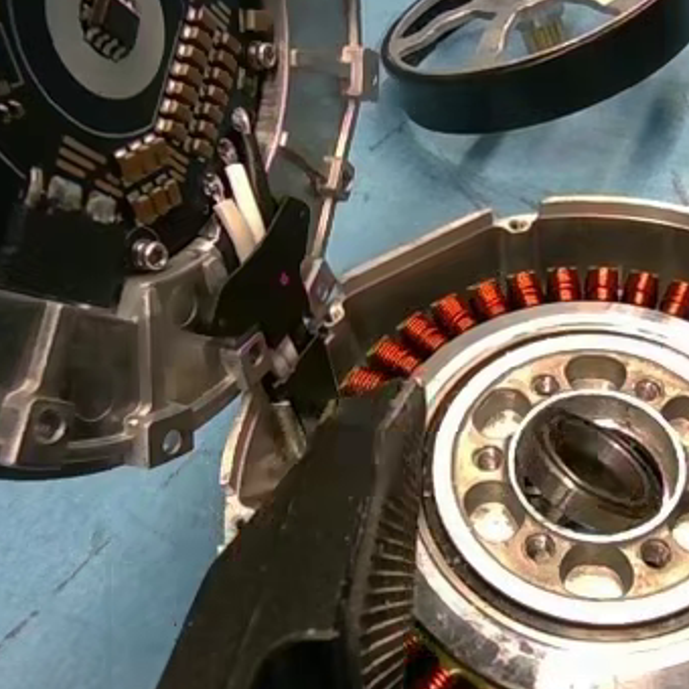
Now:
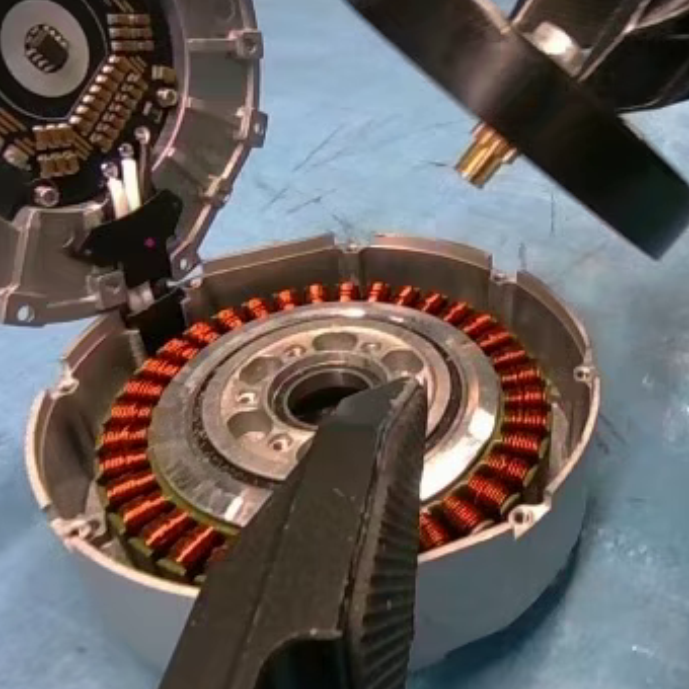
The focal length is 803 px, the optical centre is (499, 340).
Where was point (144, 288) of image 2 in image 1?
[286, 343]
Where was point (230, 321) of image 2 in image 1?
[397, 358]
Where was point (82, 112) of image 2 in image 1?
[169, 110]
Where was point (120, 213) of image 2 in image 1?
[245, 251]
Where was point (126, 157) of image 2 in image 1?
[229, 160]
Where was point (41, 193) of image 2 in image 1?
[145, 253]
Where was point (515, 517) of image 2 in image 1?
out of view
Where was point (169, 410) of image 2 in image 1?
hidden
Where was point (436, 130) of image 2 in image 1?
hidden
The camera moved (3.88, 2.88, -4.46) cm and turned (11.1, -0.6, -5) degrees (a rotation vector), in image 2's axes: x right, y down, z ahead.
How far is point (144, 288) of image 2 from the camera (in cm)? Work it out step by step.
In image 1: (286, 343)
Lens distortion: small
With the camera's turn undone = (286, 343) rotated by (-11.1, 0.6, 5) degrees = (285, 482)
Disparity in y = 482 - 288 = 194 px
Pixels from centre = 482 - 340 = 142 px
Depth = (focal length * move down - pixels from centre * move ahead) / disparity = (803 * 2.88 - 142 * (-4.46)) / 194 = (2312.64 - (-633.32)) / 194 = 2945.96 / 194 = 15.2 cm
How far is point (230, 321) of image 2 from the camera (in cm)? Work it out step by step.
In image 1: (397, 358)
Lens distortion: small
With the camera's turn undone = (397, 358) rotated by (-11.1, 0.6, 5) degrees = (395, 507)
Disparity in y = 507 - 321 = 186 px
Pixels from centre = 507 - 340 = 167 px
Depth = (focal length * move down - pixels from centre * move ahead) / disparity = (803 * 2.88 - 167 * (-4.46)) / 186 = (2312.64 - (-744.82)) / 186 = 3057.46 / 186 = 16.4 cm
